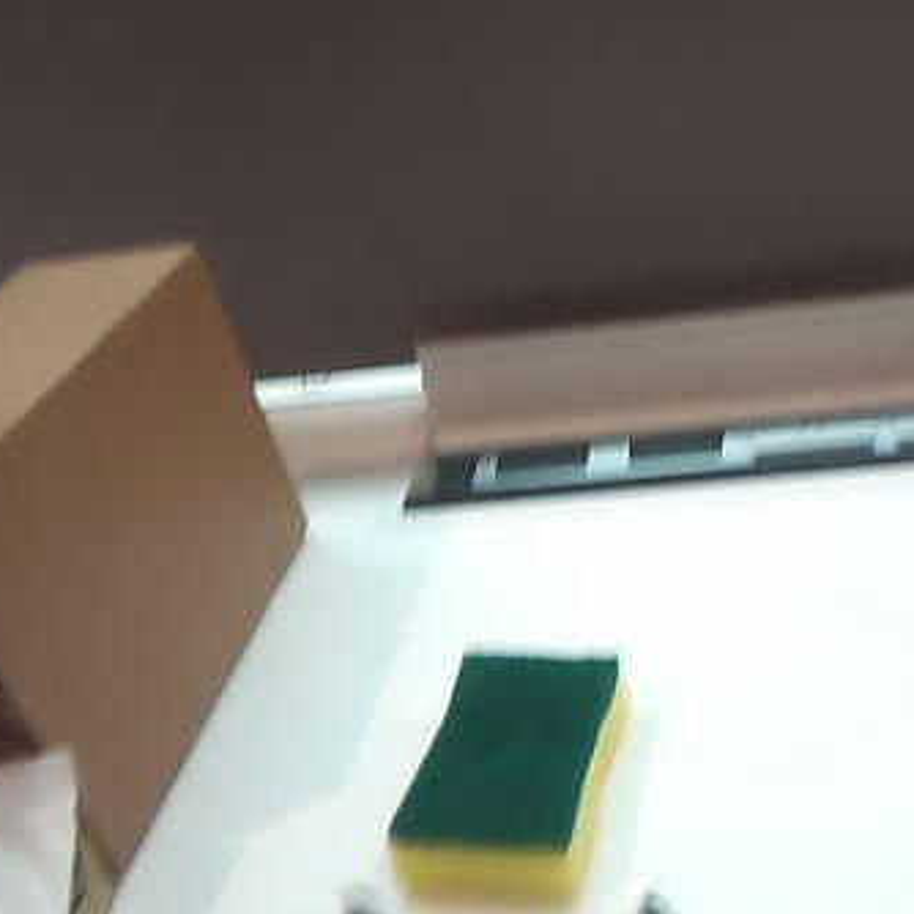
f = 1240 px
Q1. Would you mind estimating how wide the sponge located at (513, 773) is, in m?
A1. About 0.071m.

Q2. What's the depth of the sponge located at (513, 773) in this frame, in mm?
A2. Depth: 474mm.

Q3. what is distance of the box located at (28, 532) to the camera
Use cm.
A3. 45.6cm.

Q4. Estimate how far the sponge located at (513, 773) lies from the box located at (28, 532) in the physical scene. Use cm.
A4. I'd say 19.9cm.

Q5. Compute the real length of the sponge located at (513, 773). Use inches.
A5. Roughly 4.1in at its longest.

